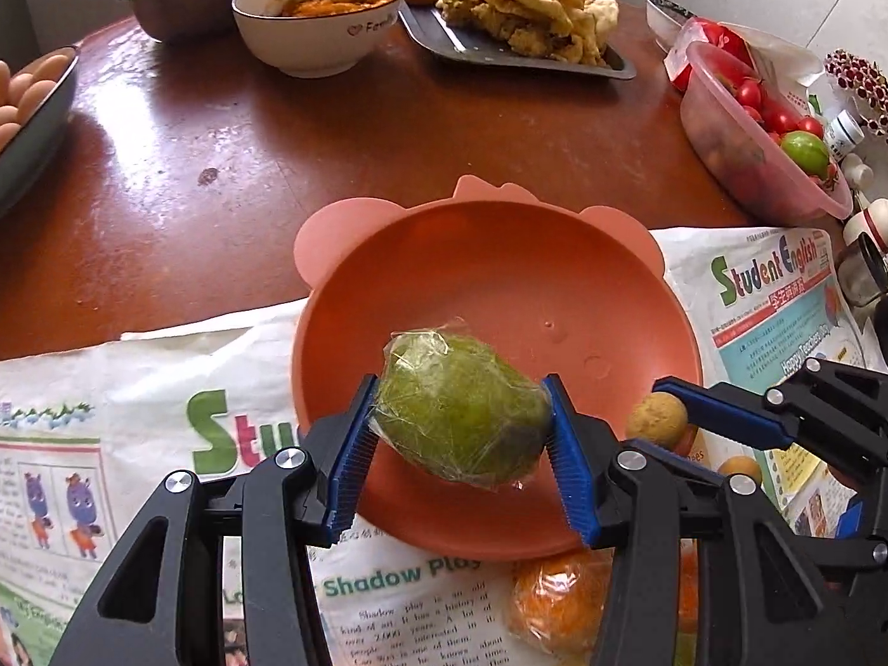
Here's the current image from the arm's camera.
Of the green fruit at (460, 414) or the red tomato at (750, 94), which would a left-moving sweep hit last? the green fruit
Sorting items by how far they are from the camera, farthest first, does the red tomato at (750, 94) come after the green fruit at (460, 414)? no
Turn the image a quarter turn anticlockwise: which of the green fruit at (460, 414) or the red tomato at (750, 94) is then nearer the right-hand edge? the green fruit
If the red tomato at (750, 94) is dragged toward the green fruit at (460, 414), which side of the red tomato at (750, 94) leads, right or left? left
